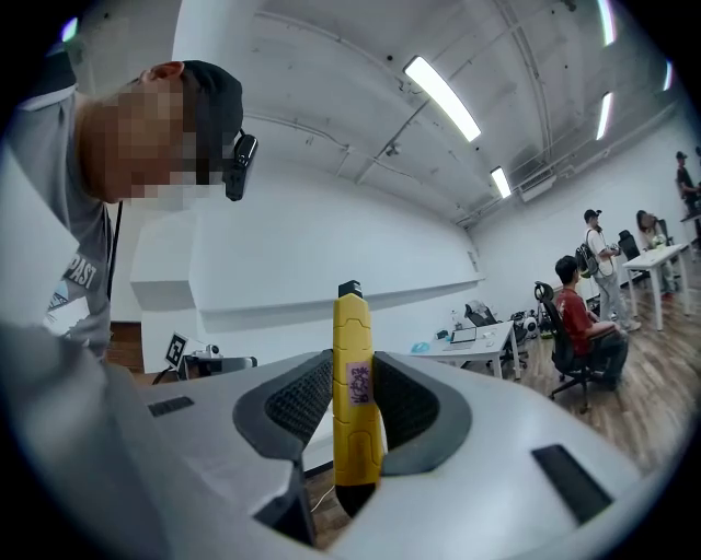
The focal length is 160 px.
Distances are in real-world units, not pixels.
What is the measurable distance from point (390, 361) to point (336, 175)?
2.199 m

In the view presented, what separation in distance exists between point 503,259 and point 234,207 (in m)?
5.267

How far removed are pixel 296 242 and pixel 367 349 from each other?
139.6cm

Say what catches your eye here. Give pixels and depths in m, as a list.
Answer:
- yellow utility knife [354, 327]: 0.116 m

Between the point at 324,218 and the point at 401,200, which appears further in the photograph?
the point at 401,200

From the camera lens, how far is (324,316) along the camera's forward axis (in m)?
1.434

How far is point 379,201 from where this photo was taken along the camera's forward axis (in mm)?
2217

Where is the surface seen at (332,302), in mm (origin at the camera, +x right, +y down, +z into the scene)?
(-200, 247, 1512)

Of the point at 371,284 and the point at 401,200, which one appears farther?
the point at 401,200

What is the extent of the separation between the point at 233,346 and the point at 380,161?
2.384m

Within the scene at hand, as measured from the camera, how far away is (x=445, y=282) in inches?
95.35

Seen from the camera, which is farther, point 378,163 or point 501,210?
point 501,210

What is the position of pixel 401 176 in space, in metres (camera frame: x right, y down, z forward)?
(0.689, -1.448, 2.178)

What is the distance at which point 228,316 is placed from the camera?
3.408 feet

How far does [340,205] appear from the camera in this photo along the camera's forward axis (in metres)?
1.792

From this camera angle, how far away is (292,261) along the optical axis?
4.253ft

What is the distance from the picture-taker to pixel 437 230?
2930mm

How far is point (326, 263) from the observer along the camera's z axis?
1.458 metres
